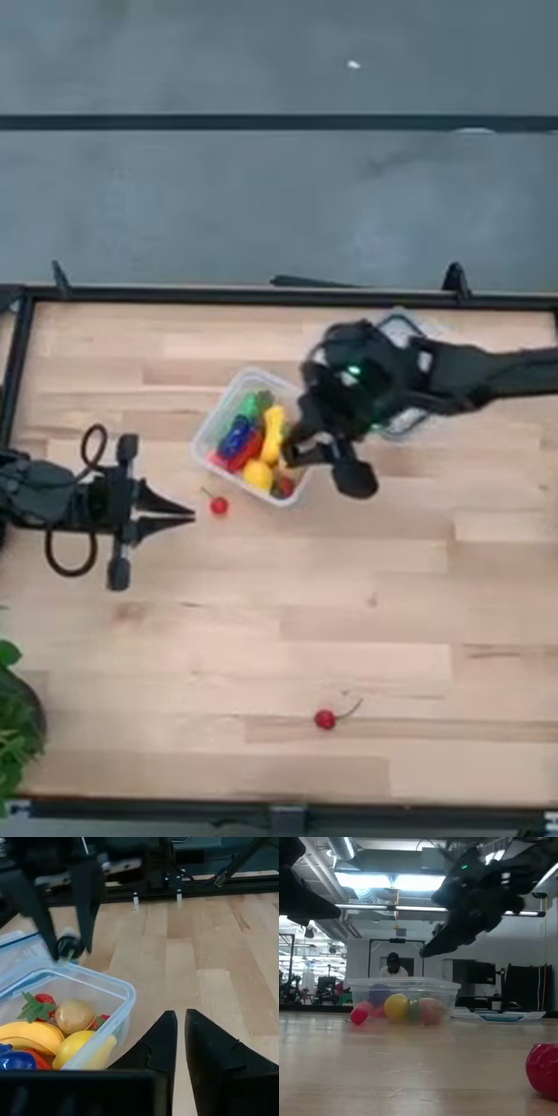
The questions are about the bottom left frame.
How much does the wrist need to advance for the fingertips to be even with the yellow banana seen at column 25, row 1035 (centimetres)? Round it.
Something like 13 centimetres.
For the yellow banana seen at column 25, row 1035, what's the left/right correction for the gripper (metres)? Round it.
0.15 metres to the left or so.
